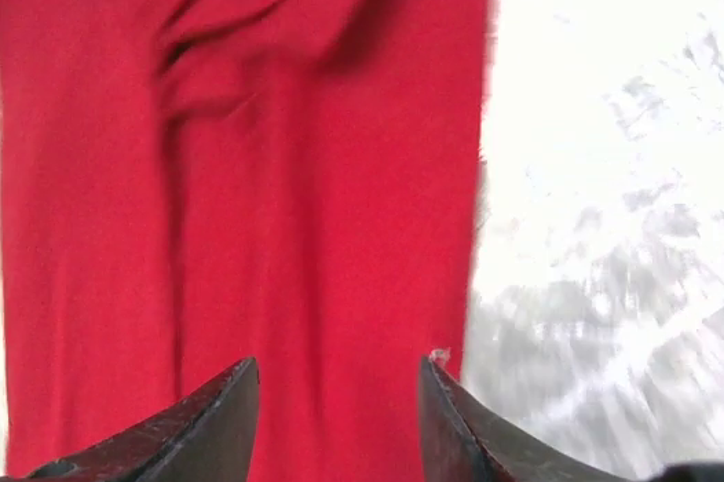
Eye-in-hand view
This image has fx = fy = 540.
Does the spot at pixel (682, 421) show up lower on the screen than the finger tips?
Yes

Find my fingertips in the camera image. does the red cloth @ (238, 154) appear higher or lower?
Higher

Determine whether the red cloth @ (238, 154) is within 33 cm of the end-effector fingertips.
Yes

